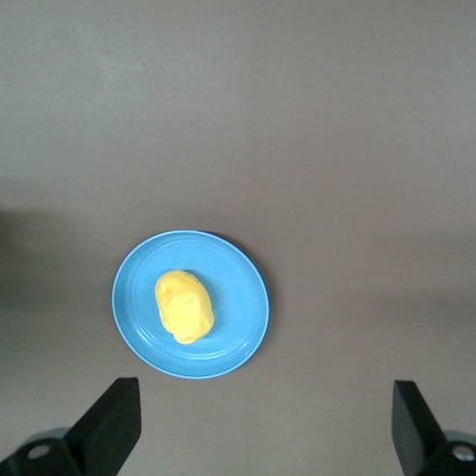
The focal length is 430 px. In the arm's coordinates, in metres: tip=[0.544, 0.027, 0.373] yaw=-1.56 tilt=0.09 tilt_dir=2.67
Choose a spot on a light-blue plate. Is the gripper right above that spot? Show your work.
Light-blue plate: pixel (233, 282)
Where the gripper would land: (299, 223)
Offset right in the image ≈ -0.083 m
Offset up in the image ≈ -0.073 m
Image right, in the arm's axes = (cos(yaw), sin(yaw)) = (cos(-1.56), sin(-1.56)) = (0.011, -1.000)
Image up, in the arm's axes = (-sin(yaw), cos(yaw)) = (1.000, 0.011)
Move = offset right × image right + offset up × image up = -0.083 × (0.011, -1.000) + (-0.073) × (1.000, 0.011) = (-0.074, 0.082) m
New position = tip + move = (0.544, 0.027) + (-0.074, 0.082) = (0.470, 0.109) m
Distance to move = √((-0.074)² + 0.082²) = 0.110 m
Lined up (within 0.02 m)? 0.110 ≥ 0.02, so no
